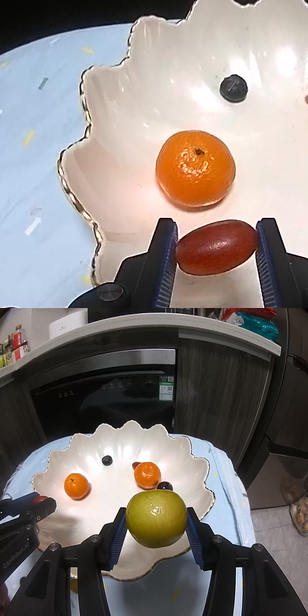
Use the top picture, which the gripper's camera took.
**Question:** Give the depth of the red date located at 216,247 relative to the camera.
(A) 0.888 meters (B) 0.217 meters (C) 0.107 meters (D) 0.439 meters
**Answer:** C

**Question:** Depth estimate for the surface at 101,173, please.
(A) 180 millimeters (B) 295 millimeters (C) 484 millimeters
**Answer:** A

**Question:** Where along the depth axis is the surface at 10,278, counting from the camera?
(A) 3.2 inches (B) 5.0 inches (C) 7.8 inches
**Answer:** C

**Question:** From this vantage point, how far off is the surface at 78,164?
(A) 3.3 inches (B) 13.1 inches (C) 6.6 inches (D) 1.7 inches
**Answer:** C

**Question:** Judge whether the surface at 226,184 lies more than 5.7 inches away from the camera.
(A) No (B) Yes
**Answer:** B

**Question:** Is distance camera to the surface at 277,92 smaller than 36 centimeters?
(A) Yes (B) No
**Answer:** A

